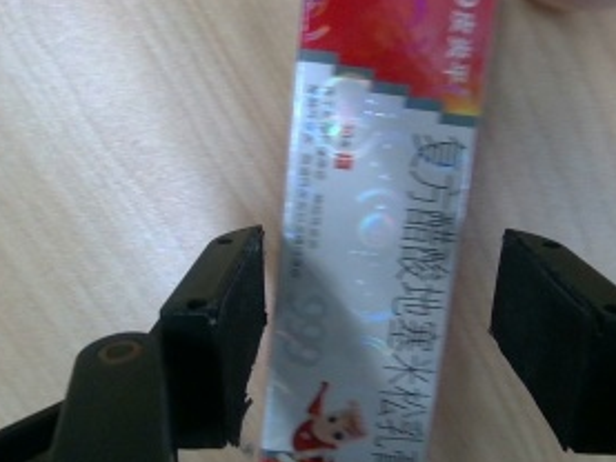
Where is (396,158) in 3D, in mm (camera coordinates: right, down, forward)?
(19, -15, 103)

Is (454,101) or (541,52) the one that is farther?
(541,52)

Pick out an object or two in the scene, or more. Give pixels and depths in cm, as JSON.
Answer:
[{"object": "slim red-and-silver carton", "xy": [376, 245], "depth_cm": 10.6}]

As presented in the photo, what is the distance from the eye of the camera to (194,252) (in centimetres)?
13.0

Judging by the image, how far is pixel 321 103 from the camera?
10.1 cm

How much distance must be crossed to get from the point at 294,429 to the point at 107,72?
0.323 feet

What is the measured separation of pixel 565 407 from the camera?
0.07m

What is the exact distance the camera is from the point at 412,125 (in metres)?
0.10

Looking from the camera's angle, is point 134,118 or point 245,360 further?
point 134,118

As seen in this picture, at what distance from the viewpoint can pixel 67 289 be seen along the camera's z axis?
132mm

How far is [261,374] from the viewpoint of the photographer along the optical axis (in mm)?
127

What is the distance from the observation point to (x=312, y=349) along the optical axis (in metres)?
0.11

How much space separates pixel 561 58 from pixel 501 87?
17 millimetres

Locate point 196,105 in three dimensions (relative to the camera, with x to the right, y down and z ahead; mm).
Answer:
(-28, -32, 124)

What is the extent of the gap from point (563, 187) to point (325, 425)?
0.288 ft

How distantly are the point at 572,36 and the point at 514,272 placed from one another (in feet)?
0.23

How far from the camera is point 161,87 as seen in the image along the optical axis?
0.406 feet
